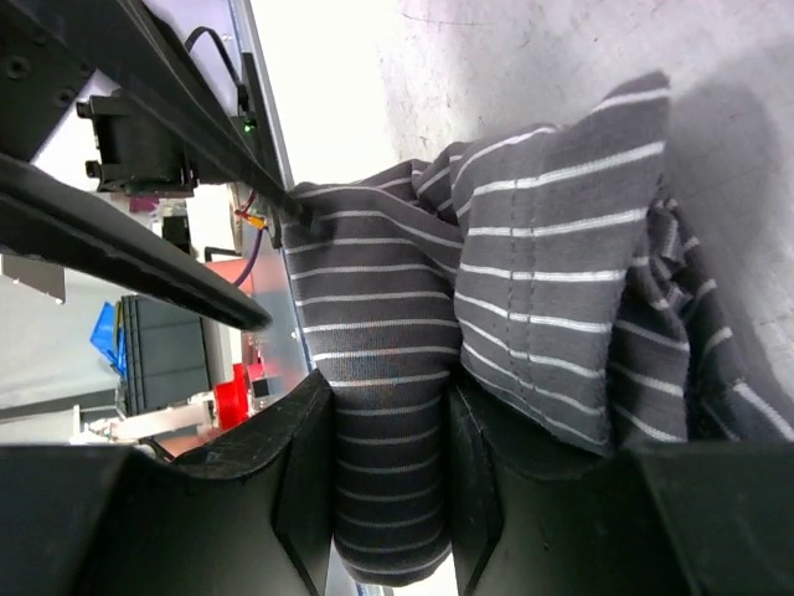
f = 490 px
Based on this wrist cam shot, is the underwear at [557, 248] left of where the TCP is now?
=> nope
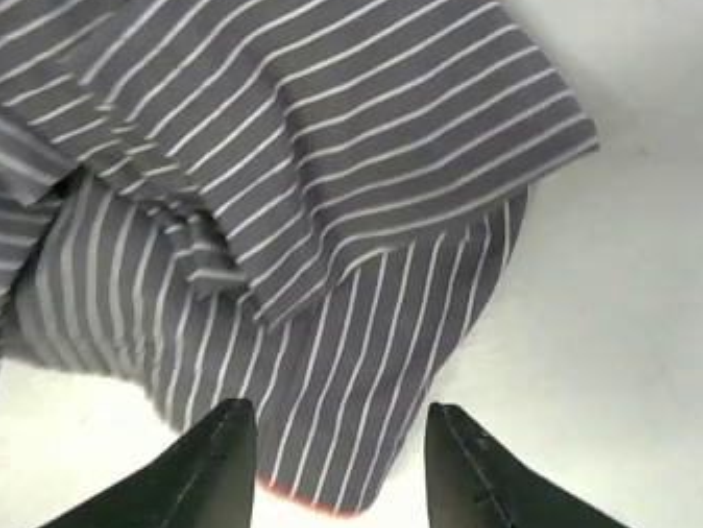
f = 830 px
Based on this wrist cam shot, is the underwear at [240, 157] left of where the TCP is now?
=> yep
